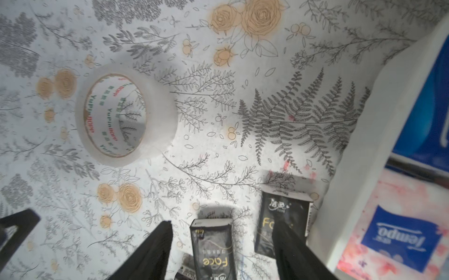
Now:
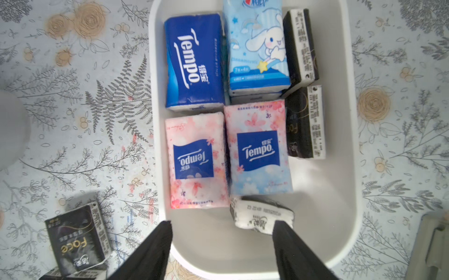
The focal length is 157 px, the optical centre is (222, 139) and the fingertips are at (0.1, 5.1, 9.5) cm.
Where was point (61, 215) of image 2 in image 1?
[205, 227]
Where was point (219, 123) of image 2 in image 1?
out of view
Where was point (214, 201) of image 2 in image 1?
out of view
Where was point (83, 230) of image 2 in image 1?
[226, 250]
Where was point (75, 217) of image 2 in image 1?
[220, 235]
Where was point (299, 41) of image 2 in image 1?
out of view
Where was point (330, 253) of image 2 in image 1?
out of view
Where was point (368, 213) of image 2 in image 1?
out of view
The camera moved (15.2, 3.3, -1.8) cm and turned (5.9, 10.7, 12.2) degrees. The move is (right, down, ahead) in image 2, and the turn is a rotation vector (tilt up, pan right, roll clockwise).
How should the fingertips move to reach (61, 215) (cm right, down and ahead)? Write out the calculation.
Match in image 1: (205, 227)
Lens distortion: small
Without the rotation = (205, 227) rotated by (-5.9, -10.7, -12.2) degrees = (195, 258)
Shift in x = 195 − 61 = 134 px
Pixels from centre = 195 − 222 = -27 px
Depth = (focal length × move right − pixels from centre × move ahead) ÷ shift = (157 × 15.2 − (-27) × (-1.8)) ÷ 134 = (2386.4 − 48.6) ÷ 134 = 2337.8 ÷ 134 = 17.4 cm
Right of the camera ≈ -17.9 cm
Down from the camera ≈ 7.9 cm
From the fingertips = (right, down, depth) − fingertips = (-17.9, 7.9, 17.4) − (0.1, 5.1, 9.5) = (-18.0, 2.8, 7.9) cm
Between the fingers? no
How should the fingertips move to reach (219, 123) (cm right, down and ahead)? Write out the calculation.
Match in image 1: out of view, so can't triangulate
Depth by eye ≈ 12.9 cm
Right of the camera = (x − centre x) × depth ÷ focal length = (219 − 222) × 12.9 ÷ 157 = -0.2 cm
Down from the camera = (y − centre y) × depth ÷ focal length = (123 − 139) × 12.9 ÷ 157 = -1.3 cm
From the fingertips = (right, down, depth) − fingertips = (-0.2, -1.3, 12.9) − (0.1, 5.1, 9.5) = (-0.3, -6.4, 3.4) cm
Between the fingers? no
